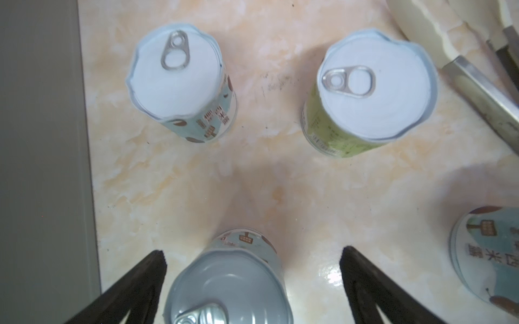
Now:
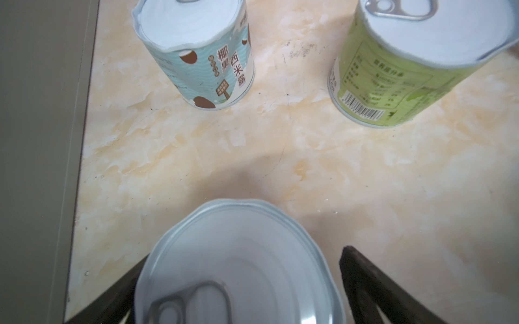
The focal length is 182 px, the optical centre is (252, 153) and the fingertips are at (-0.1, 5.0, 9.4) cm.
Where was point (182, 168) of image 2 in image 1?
[181, 197]
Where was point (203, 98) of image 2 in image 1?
[194, 138]
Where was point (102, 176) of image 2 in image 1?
[114, 206]
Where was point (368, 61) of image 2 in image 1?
[324, 124]
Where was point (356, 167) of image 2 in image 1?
[321, 192]
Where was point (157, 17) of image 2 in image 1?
[149, 83]
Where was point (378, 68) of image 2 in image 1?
[331, 131]
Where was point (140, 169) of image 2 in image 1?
[145, 199]
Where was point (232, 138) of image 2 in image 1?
[221, 169]
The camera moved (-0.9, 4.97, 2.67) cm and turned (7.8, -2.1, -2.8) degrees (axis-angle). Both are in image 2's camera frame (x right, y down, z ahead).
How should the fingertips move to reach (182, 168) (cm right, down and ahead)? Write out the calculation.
Same point in image 1: (181, 197)
Lens distortion: small
Without the rotation = (181, 197) rotated by (-7.8, 2.1, 2.8) degrees = (183, 220)
Shift in y = 220 - 168 = 52 px
Pixels from centre = 220 - 153 = 67 px
Depth = (focal length * move down - pixels from centre * move ahead) / shift = (182 * 4.97 - 67 * 2.67) / 52 = (904.54 - 178.89) / 52 = 725.65 / 52 = 14.0 cm
Right of the camera = (x - centre x) * depth / focal length = (182 - 252) * 14.0 / 182 = -5.4 cm
Down from the camera = (y - centre y) * depth / focal length = (168 - 153) * 14.0 / 182 = 1.2 cm
Offset = (right, down, depth) - fingertips = (-5.4, 1.2, 14.0) - (-0.1, 5.0, 9.4) = (-5.3, -3.8, 4.6) cm
Between the fingers? no
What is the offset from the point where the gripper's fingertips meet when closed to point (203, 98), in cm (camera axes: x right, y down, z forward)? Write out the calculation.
Same point in image 1: (194, 138)
Lens distortion: small
Without the rotation = (194, 138) rotated by (-7.8, 2.1, 2.8) degrees = (202, 160)
Shift in y = 160 - 98 = 62 px
Pixels from centre = 160 - 153 = 7 px
Depth = (focal length * move down - pixels from centre * move ahead) / shift = (182 * 4.97 - 7 * 2.67) / 62 = (904.54 - 18.69) / 62 = 885.85 / 62 = 14.3 cm
Right of the camera: about -3.8 cm
Down from the camera: about -4.0 cm
Offset = (right, down, depth) - fingertips = (-3.8, -4.0, 14.3) - (-0.1, 5.0, 9.4) = (-3.7, -9.0, 4.9) cm
Between the fingers? no
